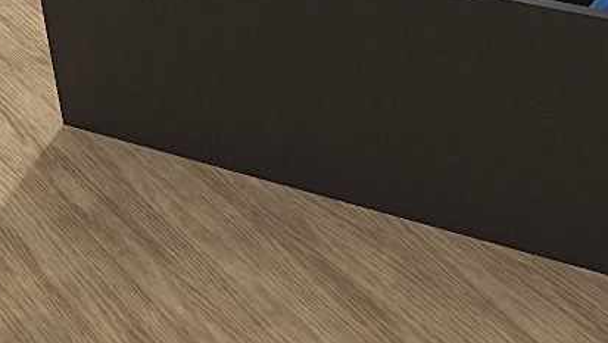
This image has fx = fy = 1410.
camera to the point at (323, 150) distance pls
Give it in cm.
115.0
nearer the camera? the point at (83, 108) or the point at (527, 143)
point at (527, 143)
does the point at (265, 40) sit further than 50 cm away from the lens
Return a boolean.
True
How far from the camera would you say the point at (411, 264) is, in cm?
110.1
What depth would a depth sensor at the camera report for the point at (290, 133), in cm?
115.7
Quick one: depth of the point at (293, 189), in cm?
118.9
